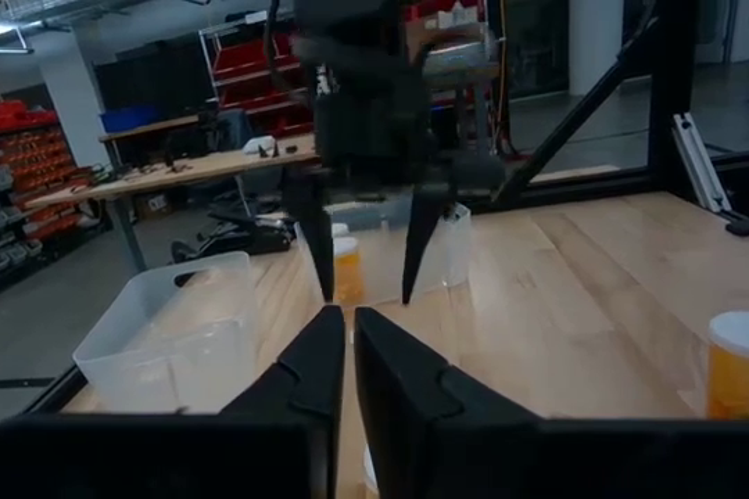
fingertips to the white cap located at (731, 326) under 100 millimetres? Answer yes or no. No.
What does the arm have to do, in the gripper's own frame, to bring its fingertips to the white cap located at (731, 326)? Right 253 millimetres / down 84 millimetres / forward 153 millimetres.
